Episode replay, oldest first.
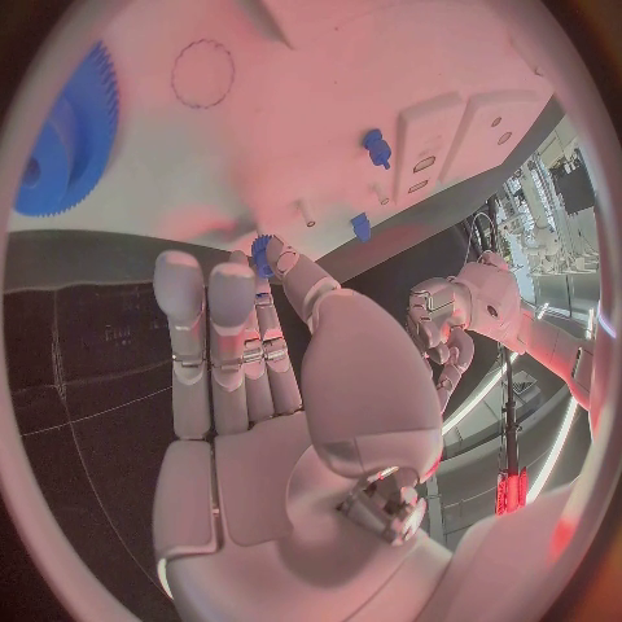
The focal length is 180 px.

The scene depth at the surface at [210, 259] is 15.8cm.
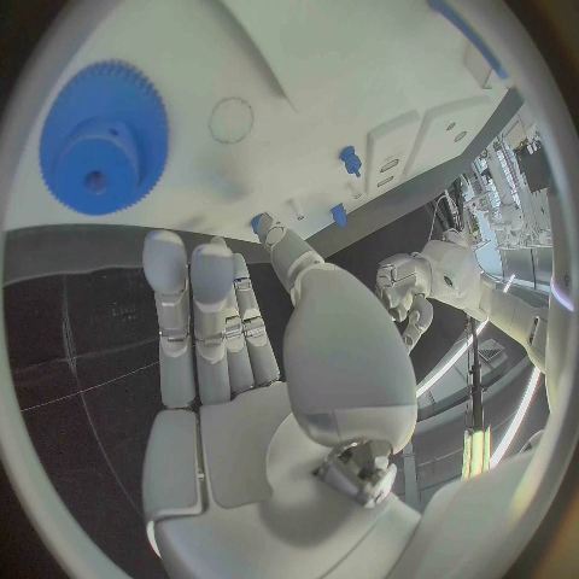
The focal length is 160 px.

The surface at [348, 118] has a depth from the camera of 8.5cm.
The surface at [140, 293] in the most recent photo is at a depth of 46.5cm.
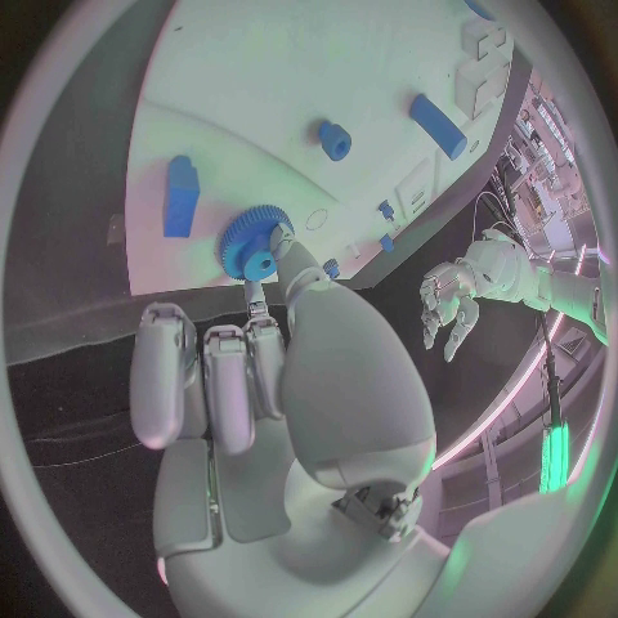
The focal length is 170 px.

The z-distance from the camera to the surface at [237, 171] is 8.0cm.
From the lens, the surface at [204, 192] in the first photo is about 8.6cm away.
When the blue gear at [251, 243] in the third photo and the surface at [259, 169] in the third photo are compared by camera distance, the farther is the blue gear at [251, 243] in the third photo.
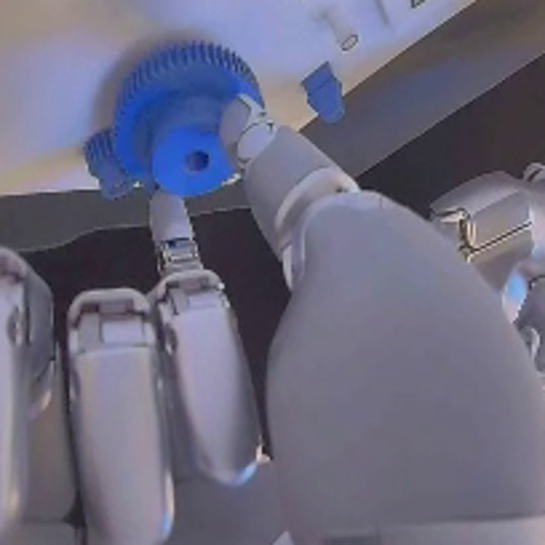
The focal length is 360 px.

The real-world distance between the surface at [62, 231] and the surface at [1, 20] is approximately 16.8cm.
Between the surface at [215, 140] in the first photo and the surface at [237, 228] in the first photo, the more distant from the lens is the surface at [237, 228] in the first photo.
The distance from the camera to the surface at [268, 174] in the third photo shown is 9.2cm.
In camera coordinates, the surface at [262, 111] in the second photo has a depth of 6.6cm.
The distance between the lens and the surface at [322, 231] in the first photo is 20.5cm.
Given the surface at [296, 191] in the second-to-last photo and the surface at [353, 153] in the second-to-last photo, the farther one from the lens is the surface at [296, 191] in the second-to-last photo.
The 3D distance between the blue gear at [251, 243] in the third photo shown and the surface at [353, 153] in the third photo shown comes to 8.5cm.
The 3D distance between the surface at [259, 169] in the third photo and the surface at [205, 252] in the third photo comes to 6.5cm.
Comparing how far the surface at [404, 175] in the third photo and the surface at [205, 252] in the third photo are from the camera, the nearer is the surface at [205, 252] in the third photo.
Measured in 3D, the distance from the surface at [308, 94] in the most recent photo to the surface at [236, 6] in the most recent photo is 9.0cm.
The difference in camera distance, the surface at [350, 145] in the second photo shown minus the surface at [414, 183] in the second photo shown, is -12.6cm.
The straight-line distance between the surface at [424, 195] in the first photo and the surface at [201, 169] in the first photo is 25.7cm.
